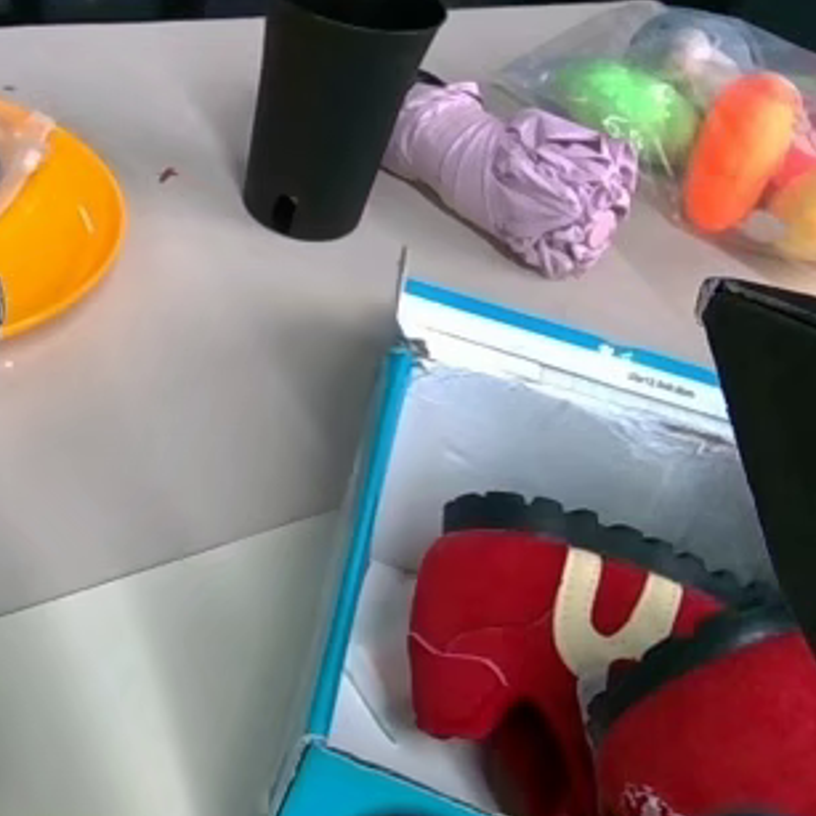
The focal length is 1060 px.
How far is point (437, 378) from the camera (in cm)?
29.2
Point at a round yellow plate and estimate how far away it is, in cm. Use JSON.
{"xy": [51, 245], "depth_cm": 41.0}
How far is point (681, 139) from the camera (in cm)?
54.6
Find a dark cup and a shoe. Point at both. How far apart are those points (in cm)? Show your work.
Dark cup: pixel (349, 35), depth ≈ 40.8 cm
Shoe: pixel (538, 599), depth ≈ 23.8 cm
Gap across the image ≈ 16.7 cm
Depth gap = 40.8 - 23.8 = 17.0 cm
Distance = √(gap across the image² + depth gap²) = √(16.7² + 17.0²) = 23.8 cm
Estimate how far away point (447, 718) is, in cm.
24.1
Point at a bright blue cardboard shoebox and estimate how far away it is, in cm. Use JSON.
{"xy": [495, 400], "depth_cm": 29.2}
